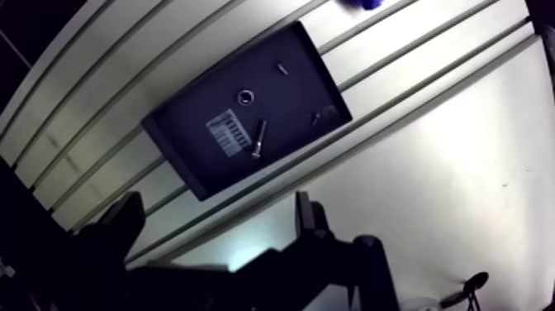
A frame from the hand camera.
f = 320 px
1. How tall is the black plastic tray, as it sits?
It stands 26 millimetres high.
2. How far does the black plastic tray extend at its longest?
Somewhere around 209 millimetres.
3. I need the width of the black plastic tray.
131 millimetres or so.
